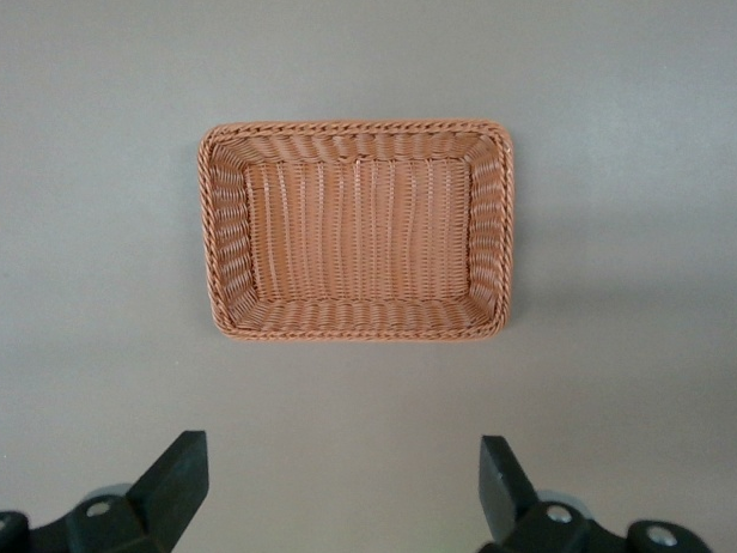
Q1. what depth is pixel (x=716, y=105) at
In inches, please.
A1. 21.2

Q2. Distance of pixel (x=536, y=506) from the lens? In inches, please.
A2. 4.2

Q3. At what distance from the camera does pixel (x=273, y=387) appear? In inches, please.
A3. 24.3

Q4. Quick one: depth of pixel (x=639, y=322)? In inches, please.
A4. 23.0

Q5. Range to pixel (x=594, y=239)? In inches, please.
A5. 22.5

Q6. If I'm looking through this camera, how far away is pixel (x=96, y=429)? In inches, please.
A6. 25.1

